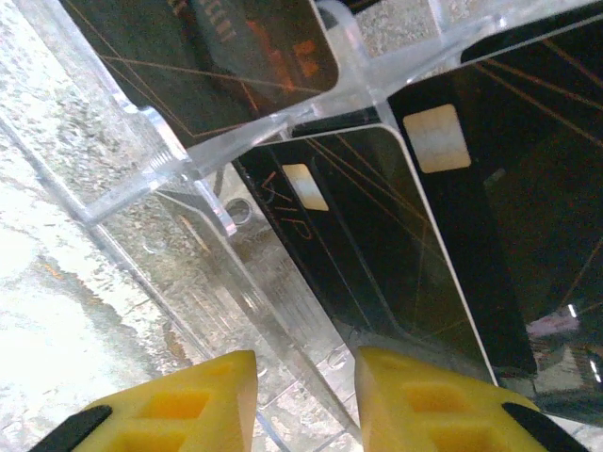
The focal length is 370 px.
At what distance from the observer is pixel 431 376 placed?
7.3 cm

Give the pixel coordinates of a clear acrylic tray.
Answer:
(141,159)

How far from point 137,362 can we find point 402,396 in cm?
9.2

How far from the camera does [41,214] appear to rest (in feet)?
0.328

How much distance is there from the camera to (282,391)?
147mm

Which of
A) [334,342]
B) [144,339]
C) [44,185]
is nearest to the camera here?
[44,185]

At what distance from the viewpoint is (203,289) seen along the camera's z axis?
0.406 feet

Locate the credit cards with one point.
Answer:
[377, 246]

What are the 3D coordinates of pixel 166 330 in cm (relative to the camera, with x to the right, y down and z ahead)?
(-4.5, 3.5, 12.2)

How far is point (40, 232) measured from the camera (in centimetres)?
10.1

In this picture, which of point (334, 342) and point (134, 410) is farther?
point (334, 342)

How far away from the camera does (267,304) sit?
0.135m

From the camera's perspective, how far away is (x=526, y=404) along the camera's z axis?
63 millimetres

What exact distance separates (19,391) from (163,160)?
0.081 metres

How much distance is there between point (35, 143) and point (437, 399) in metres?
0.114

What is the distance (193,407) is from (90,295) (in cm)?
5.8

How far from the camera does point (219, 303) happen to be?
127mm

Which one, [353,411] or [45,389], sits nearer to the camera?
[45,389]

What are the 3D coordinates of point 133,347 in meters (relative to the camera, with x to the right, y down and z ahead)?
(-0.055, 0.040, 0.119)

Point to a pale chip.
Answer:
(303, 185)
